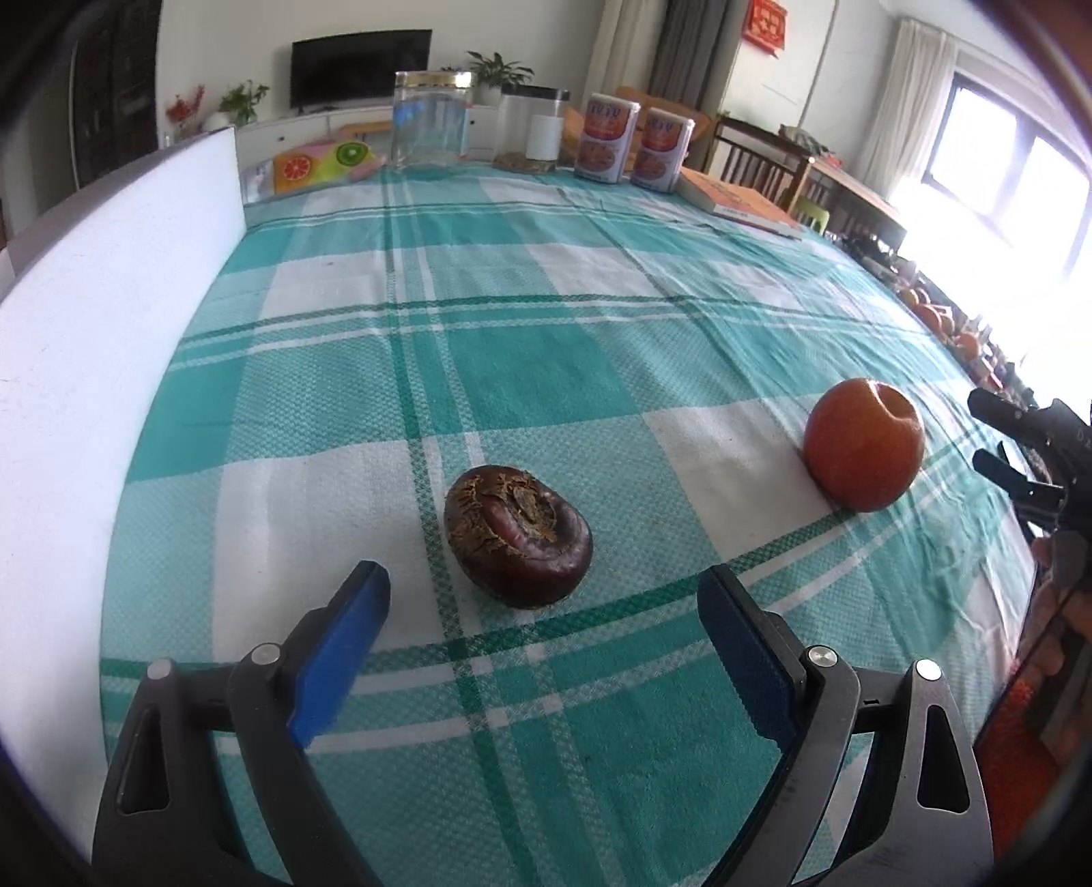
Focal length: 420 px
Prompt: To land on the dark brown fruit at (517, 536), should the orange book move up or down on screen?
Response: down

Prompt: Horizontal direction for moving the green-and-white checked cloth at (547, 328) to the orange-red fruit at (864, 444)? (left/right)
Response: right

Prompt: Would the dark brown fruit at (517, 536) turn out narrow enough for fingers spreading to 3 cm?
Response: no

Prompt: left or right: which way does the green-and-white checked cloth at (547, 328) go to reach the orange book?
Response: right

